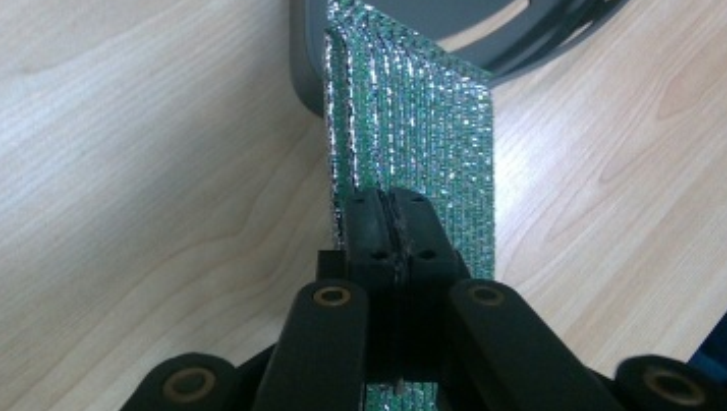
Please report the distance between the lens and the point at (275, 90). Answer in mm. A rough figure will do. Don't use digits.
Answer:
Two hundred nine millimetres.
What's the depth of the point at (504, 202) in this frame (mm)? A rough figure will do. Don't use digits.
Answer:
Two hundred forty-three millimetres.
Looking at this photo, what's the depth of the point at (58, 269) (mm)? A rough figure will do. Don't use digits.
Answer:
One hundred eighty-one millimetres.
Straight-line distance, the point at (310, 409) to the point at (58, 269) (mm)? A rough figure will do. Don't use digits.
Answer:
One hundred eighty millimetres.
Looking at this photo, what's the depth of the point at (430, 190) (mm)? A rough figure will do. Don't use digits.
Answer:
One hundred sixty-three millimetres.
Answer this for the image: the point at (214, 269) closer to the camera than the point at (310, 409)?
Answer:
No.
